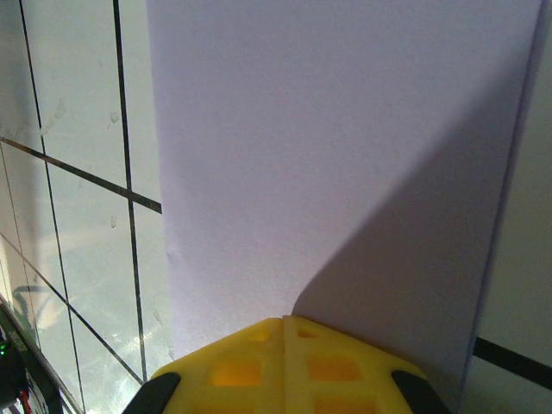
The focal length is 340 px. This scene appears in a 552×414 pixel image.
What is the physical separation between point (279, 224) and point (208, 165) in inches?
1.20

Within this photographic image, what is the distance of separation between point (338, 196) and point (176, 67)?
0.214 feet

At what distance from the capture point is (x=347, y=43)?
6.7 cm

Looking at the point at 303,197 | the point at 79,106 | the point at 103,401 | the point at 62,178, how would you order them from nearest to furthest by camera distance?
1. the point at 303,197
2. the point at 79,106
3. the point at 62,178
4. the point at 103,401

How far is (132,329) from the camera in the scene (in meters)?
0.166

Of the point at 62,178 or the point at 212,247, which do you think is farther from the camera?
the point at 62,178

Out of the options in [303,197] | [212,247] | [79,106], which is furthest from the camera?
[79,106]

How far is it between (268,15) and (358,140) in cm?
3.6

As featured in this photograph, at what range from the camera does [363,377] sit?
64 mm

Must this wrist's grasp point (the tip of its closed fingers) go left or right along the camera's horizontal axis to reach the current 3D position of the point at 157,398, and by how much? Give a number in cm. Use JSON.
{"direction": "left", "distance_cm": 2.2}

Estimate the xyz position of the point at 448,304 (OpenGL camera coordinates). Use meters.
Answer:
(0.033, -0.018, -0.064)

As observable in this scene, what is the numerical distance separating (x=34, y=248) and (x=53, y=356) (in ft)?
0.342

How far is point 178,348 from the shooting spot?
0.455 ft

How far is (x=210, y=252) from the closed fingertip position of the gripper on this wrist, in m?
0.036

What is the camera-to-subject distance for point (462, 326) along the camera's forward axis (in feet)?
0.208

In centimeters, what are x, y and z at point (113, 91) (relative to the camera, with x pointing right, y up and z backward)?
(-6.2, 4.6, -13.0)

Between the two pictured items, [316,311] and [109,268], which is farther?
[109,268]

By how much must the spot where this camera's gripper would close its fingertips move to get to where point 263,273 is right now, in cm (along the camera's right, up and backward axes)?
(-0.6, 1.7, -0.3)

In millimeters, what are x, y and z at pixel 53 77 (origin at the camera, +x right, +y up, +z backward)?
(-109, 65, -165)

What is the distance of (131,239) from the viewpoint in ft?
0.479

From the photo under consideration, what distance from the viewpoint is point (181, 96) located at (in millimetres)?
103

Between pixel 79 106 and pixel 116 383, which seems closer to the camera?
pixel 79 106

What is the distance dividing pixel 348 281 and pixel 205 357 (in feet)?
0.115

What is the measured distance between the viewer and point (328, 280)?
0.082 meters

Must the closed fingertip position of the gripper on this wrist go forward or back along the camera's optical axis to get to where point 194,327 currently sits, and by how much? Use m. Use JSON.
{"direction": "forward", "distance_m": 0.034}

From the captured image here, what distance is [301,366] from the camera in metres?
0.066

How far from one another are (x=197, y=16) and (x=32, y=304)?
321 mm
